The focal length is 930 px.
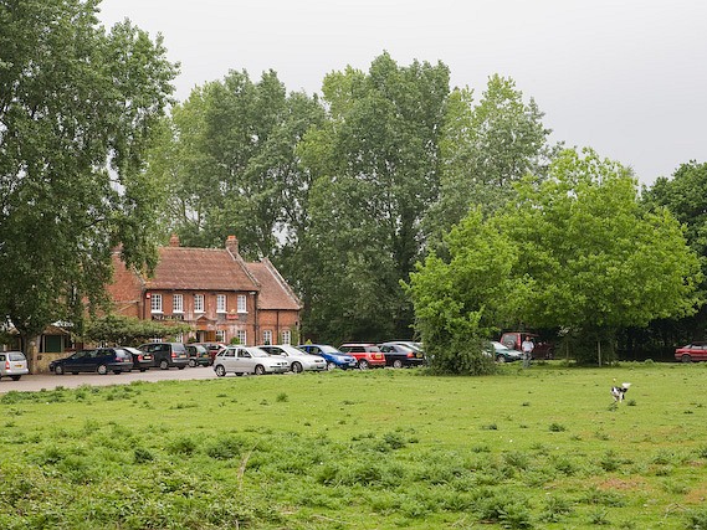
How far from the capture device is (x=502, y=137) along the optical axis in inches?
2680

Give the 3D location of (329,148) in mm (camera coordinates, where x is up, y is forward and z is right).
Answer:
(9423, 75290, -1905)

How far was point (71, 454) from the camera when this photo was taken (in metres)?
14.7

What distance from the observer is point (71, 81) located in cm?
4336

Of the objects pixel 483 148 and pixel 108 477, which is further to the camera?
pixel 483 148

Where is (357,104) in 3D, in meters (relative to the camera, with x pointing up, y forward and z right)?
(12.44, 72.45, 0.29)

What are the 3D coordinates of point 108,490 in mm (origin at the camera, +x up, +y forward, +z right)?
(-2844, 11689, -3079)

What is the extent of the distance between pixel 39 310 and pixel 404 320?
3406 centimetres

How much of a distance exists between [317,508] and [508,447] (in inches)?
233

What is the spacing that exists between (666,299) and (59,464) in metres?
45.3

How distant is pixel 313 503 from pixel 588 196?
44538 millimetres

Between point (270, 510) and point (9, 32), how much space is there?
35577 millimetres

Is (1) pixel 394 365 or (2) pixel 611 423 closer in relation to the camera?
(2) pixel 611 423

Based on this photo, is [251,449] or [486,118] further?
[486,118]

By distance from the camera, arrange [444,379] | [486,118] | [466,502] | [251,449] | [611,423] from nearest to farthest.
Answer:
[466,502], [251,449], [611,423], [444,379], [486,118]

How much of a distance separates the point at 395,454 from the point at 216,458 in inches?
119

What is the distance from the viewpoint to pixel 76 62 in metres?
42.9

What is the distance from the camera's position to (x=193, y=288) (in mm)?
71166

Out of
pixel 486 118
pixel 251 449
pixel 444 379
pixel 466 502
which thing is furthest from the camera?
pixel 486 118

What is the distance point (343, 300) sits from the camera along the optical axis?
72.6 metres

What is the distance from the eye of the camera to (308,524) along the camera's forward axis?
10.8m

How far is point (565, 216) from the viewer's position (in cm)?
5436

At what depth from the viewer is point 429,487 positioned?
512 inches
